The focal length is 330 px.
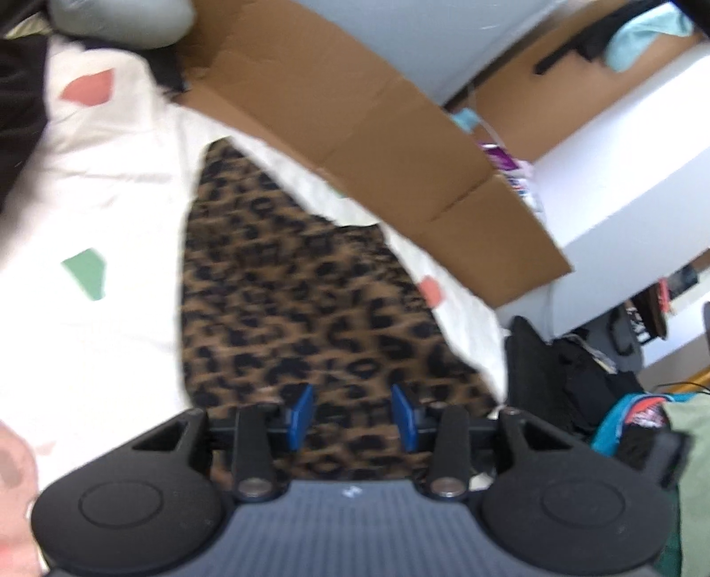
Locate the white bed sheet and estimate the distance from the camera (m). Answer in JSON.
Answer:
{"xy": [89, 186], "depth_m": 0.231}

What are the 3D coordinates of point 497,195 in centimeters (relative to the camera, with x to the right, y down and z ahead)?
(23.2, -18.0, 46.2)

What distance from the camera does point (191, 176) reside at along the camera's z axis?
1.084ft

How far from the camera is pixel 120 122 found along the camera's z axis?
26.1cm

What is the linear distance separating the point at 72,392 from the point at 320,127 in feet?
1.533

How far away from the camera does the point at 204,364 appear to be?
241mm

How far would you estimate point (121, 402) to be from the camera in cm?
20.3

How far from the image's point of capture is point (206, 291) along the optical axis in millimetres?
275

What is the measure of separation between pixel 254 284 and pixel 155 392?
137 millimetres

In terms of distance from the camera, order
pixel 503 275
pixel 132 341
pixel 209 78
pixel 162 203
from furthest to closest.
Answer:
pixel 503 275 → pixel 209 78 → pixel 162 203 → pixel 132 341

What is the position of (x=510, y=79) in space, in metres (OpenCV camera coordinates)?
(0.287, -0.415, 0.433)

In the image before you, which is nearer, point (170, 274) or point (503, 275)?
point (170, 274)

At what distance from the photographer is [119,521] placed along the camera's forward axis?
0.129 feet

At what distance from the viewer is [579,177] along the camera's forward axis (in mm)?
468

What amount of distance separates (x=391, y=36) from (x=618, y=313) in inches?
34.09

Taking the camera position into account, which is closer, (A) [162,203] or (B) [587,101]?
(A) [162,203]

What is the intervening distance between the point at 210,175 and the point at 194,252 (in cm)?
9.7

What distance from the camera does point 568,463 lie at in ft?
0.186
